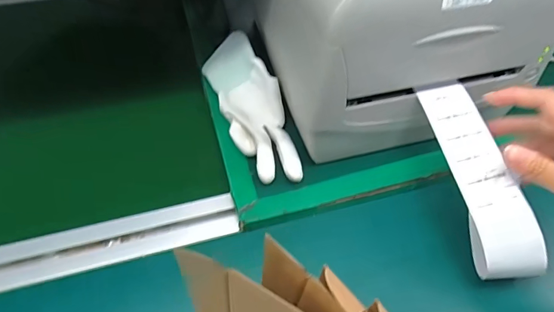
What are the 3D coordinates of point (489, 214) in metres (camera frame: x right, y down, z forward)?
(0.154, 0.043, 0.281)

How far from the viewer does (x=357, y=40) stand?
26.1 centimetres

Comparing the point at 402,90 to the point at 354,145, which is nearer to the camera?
the point at 402,90

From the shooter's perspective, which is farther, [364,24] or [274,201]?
[274,201]

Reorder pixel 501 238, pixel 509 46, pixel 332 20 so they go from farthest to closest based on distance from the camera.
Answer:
pixel 509 46
pixel 501 238
pixel 332 20

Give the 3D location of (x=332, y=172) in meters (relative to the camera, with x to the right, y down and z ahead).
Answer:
(0.050, 0.015, 0.354)

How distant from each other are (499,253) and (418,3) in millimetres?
185

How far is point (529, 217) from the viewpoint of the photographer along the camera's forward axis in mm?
278

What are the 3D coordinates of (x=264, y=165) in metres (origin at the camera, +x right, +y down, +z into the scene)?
(-0.011, 0.008, 0.341)

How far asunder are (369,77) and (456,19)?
7.2cm

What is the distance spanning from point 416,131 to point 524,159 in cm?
9.5

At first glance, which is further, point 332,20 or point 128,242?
point 128,242

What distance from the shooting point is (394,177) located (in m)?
0.347

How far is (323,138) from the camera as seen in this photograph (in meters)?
0.329

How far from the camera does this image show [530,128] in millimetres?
298

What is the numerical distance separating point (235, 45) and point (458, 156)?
238 mm

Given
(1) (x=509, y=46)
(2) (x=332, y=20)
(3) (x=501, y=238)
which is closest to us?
(2) (x=332, y=20)

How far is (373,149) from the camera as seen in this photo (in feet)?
1.164

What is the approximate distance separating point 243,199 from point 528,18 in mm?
266

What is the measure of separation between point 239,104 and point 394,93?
5.89 inches

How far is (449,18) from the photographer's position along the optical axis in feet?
0.908

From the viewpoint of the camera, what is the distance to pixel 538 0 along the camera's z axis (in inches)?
11.26

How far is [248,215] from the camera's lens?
1.074 feet
